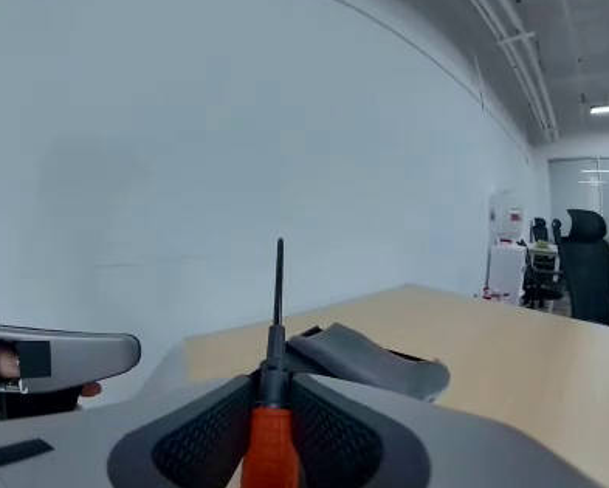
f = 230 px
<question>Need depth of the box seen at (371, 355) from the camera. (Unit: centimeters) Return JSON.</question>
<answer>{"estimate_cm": 34.7}</answer>
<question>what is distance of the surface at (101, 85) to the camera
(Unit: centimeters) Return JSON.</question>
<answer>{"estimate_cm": 40.7}</answer>
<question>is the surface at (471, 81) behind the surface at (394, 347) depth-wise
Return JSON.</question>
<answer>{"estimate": true}</answer>
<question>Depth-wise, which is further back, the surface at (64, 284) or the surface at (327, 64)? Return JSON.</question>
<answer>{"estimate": "surface at (327, 64)"}</answer>
